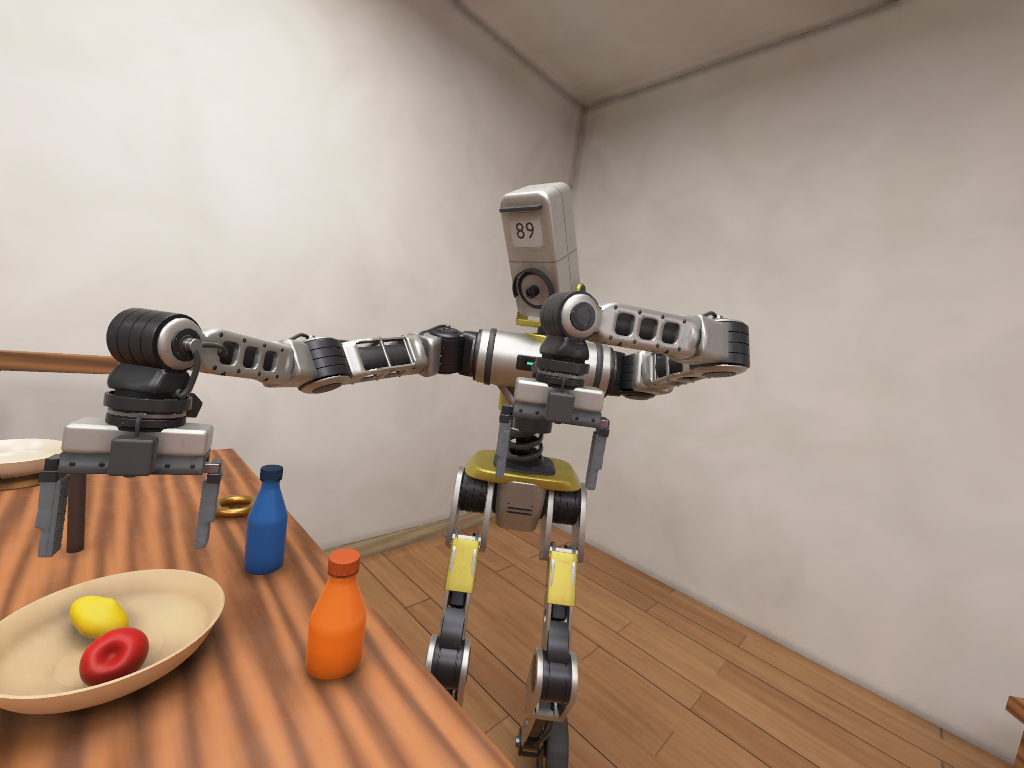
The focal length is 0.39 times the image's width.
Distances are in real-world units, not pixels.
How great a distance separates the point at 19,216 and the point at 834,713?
10.047 feet

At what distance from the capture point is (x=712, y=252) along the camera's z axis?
214.0cm

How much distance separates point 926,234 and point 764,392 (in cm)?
80.7

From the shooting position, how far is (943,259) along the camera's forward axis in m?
1.563

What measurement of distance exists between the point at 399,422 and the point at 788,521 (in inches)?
73.60

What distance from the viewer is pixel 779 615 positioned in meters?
1.901

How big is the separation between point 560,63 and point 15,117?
2238mm

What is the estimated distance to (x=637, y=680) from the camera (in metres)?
1.565

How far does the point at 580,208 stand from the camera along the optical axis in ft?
8.919

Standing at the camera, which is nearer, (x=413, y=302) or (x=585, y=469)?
(x=413, y=302)

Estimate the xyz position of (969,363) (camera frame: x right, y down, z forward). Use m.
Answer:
(1.632, -0.073, 1.512)

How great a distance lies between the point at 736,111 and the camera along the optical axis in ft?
6.810

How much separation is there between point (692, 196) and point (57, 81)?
8.040ft

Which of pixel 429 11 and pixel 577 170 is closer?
pixel 429 11

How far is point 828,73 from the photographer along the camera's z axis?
182.0 centimetres

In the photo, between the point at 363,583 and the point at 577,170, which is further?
the point at 577,170

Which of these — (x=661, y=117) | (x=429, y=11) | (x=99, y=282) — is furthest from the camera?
(x=661, y=117)

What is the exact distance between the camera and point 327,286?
1797mm

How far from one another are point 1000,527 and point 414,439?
7.658 feet

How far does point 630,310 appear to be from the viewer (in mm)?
543

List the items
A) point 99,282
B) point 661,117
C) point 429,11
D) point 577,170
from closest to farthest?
point 99,282 → point 429,11 → point 661,117 → point 577,170

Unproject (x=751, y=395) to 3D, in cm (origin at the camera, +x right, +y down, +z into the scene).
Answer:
(113.0, 5.4, 200.1)

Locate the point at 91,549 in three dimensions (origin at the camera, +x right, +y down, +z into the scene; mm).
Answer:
(-679, 267, 685)
